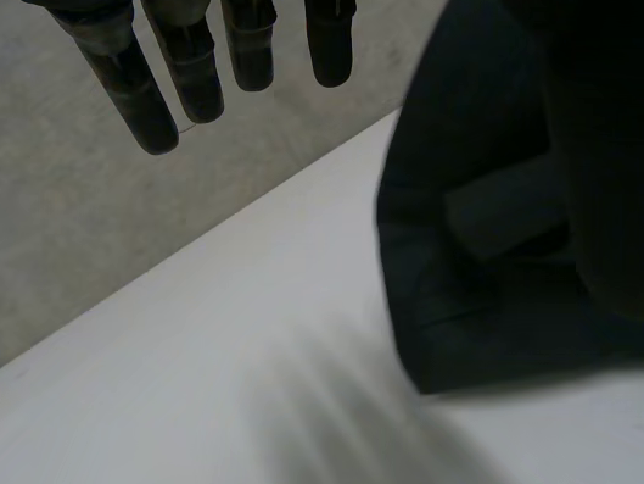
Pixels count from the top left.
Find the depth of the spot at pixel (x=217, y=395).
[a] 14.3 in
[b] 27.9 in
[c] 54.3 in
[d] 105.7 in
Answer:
a
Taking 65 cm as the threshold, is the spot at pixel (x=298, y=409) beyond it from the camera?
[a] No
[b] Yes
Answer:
a
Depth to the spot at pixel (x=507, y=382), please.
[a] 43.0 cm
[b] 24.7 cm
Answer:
b
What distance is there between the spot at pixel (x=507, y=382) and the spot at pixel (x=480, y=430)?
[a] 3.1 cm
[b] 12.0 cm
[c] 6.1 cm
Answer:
a
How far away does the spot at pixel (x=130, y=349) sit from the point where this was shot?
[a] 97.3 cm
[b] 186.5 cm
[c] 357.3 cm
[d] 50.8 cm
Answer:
d
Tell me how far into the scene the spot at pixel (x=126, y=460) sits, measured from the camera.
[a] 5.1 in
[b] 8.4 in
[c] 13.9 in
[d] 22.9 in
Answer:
c
